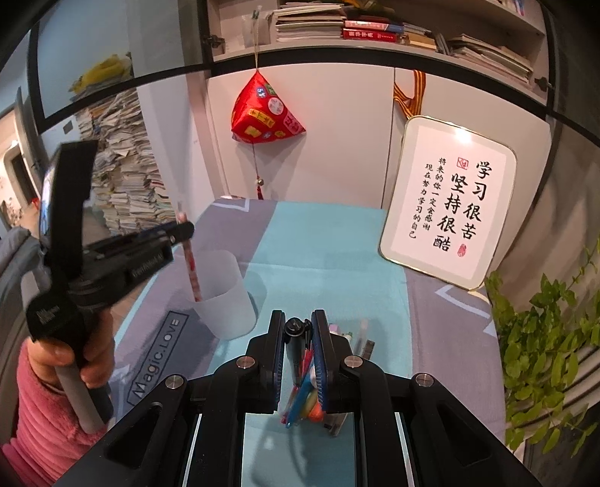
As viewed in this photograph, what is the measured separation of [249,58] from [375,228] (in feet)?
1.83

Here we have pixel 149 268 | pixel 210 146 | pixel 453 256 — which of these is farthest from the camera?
pixel 210 146

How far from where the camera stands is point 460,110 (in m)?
0.42

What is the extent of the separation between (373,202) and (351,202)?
0.07 meters

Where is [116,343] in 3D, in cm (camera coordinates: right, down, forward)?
(-28.7, 15.2, 25.7)

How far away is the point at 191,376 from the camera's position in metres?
0.23

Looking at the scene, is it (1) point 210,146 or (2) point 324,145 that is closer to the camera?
(2) point 324,145

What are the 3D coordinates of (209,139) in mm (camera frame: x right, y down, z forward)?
(-283, -331, 647)

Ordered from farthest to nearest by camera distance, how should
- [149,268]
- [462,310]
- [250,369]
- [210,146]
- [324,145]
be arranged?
[210,146], [324,145], [462,310], [149,268], [250,369]

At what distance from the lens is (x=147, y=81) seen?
339 millimetres

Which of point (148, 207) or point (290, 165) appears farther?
point (148, 207)

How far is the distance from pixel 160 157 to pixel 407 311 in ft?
2.77

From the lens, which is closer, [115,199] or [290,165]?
[290,165]

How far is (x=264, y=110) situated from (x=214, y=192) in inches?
14.37

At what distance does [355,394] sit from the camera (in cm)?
6.5

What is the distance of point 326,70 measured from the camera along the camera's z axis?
459mm

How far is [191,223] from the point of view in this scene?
0.22 m

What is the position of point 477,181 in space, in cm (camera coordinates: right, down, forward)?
(26.1, -9.5, 26.4)

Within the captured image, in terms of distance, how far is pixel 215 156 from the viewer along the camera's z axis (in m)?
0.69

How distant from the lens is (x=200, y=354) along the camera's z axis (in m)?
0.26

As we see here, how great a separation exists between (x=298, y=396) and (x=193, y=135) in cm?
70.0

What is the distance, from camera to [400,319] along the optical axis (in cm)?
28.3

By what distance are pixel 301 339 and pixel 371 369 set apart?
0.05 metres
